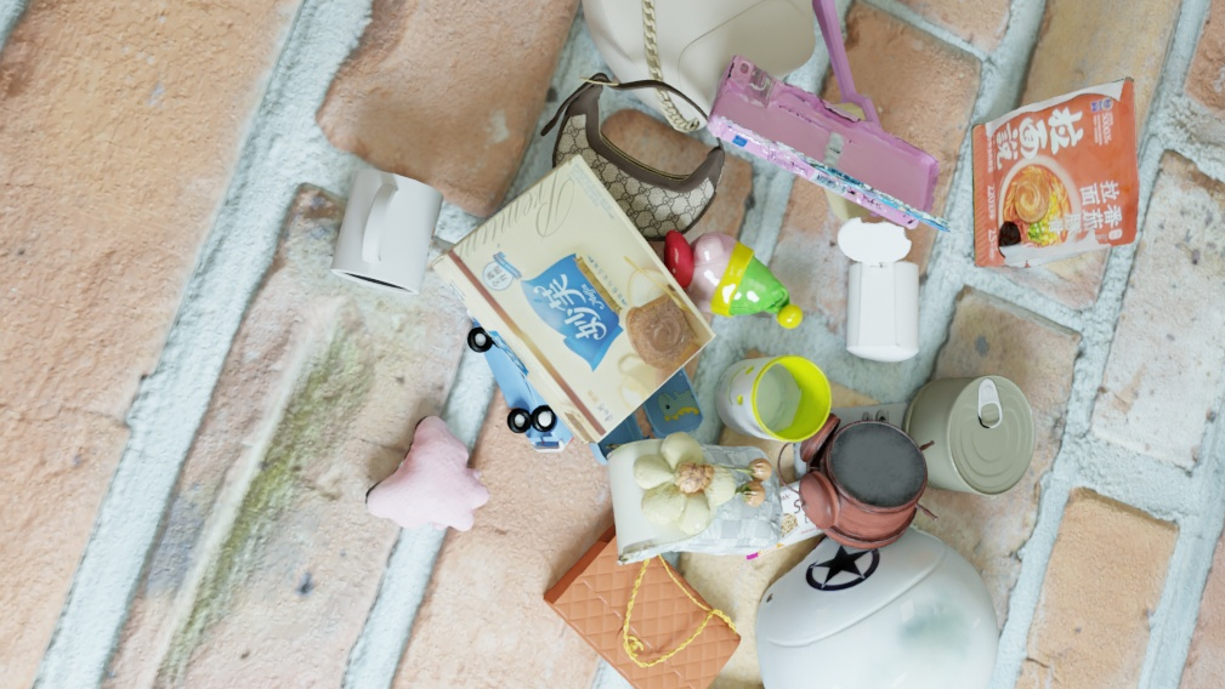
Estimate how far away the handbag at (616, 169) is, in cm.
103.4
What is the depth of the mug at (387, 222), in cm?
95.2
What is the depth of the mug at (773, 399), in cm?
109.5
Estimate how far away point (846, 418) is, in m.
1.173
